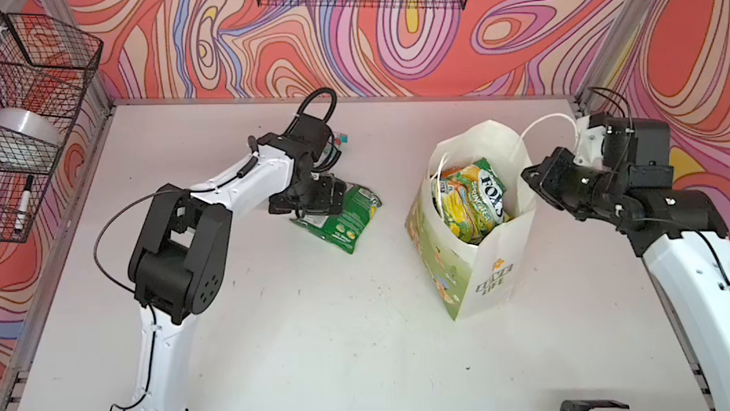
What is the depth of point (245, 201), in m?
0.638
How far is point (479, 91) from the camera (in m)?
1.275
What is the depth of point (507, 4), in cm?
108.8
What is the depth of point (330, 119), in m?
0.928
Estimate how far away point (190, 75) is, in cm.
122.2
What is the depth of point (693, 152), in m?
0.919
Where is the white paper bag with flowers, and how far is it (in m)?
(469, 278), 0.765 m
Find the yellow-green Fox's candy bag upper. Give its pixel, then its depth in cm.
(470, 197), 82.9 cm
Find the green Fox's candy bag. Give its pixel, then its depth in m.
(344, 229), 0.973 m
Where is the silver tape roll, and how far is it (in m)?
(27, 125), 0.748 m
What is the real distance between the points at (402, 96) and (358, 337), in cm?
63.6
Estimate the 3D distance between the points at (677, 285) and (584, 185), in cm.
20.4
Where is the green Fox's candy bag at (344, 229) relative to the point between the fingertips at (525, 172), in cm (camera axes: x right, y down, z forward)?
-27.7, 11.8, 18.3
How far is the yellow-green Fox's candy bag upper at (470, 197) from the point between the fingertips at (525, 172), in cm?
9.5
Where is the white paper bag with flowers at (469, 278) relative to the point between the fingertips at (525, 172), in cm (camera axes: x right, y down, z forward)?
-9.6, 16.0, -2.5
